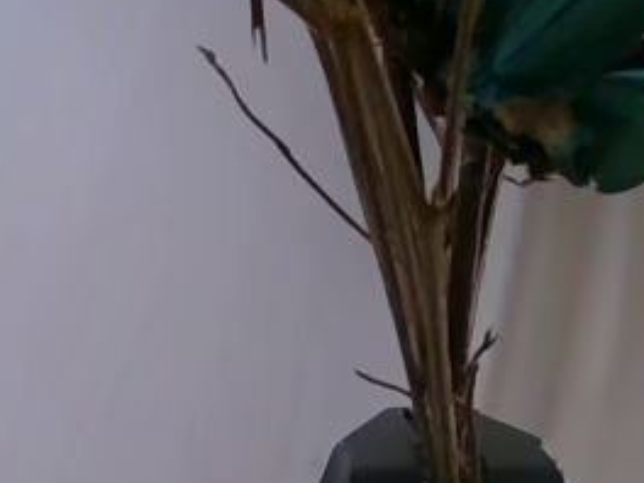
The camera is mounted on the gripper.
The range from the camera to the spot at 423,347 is 7.9 cm.
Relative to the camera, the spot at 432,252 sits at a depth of 8.3 cm.
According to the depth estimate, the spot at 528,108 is 9.1 cm from the camera.
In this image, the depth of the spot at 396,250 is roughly 8.4 cm.
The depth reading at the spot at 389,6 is 9.2 cm.
